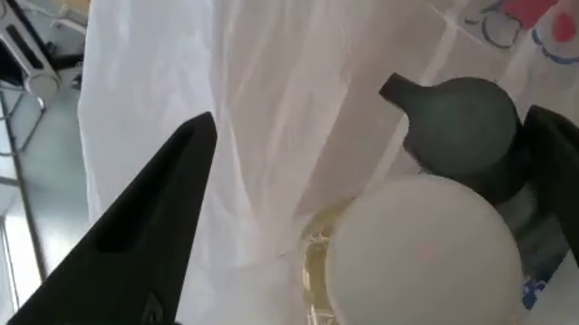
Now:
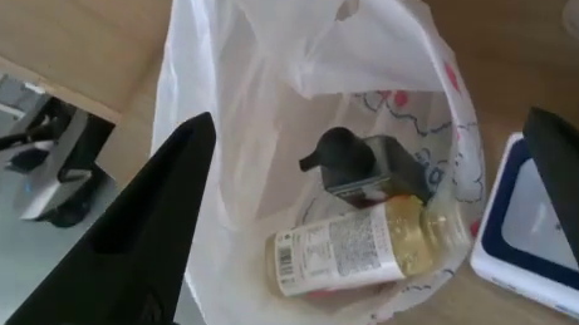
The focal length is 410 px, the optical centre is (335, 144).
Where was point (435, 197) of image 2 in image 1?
out of view
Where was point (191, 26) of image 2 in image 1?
out of view
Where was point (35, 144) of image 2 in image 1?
hidden
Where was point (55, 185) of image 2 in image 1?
hidden
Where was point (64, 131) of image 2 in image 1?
hidden
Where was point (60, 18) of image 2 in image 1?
out of view
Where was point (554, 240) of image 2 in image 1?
out of view
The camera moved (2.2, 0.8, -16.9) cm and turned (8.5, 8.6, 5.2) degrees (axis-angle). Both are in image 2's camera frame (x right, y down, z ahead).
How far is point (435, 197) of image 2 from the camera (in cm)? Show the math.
Same point in image 1: out of view, so can't triangulate
Depth ~ 36.0 cm
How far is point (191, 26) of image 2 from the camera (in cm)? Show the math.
Same point in image 1: out of view, so can't triangulate
Depth ~ 28.8 cm
